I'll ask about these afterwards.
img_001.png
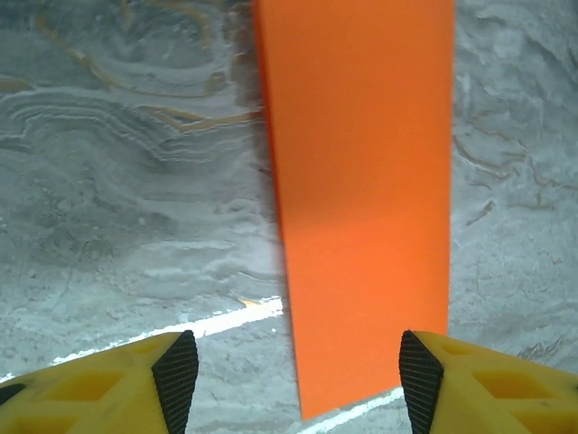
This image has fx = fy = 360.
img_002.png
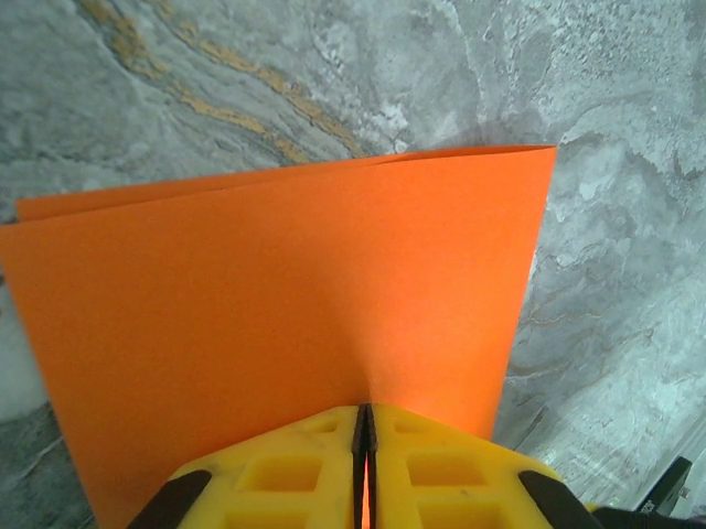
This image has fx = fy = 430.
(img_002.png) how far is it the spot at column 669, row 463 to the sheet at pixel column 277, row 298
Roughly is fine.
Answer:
Roughly 0.46 meters.
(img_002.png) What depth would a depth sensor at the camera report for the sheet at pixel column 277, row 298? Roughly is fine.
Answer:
That's 0.07 meters.
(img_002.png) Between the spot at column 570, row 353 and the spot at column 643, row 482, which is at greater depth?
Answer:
I think the spot at column 643, row 482.
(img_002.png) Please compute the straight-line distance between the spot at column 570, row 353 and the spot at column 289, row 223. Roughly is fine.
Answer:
~0.13 meters
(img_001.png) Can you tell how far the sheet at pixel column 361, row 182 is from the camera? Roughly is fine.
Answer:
It's about 0.16 meters away.
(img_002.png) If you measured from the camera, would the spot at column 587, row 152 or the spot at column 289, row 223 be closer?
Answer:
The spot at column 289, row 223 is the nearer one.
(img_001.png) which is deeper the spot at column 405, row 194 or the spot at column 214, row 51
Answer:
The spot at column 405, row 194.
